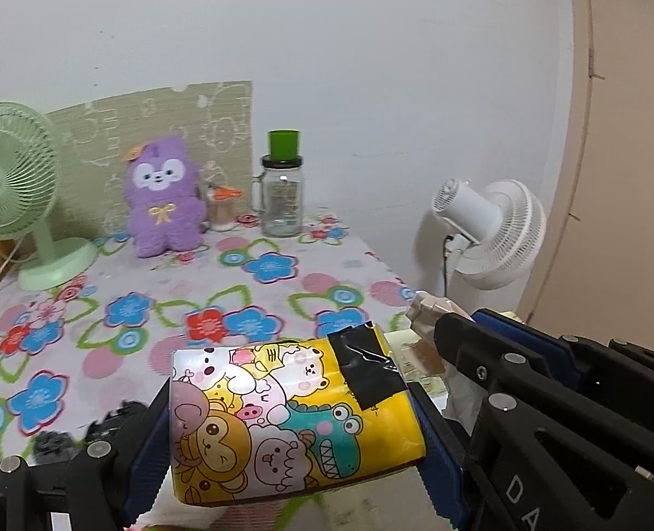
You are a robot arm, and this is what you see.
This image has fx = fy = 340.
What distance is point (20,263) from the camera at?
47.4 cm
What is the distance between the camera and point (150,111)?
52.5 cm
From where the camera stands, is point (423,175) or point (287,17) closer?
point (287,17)
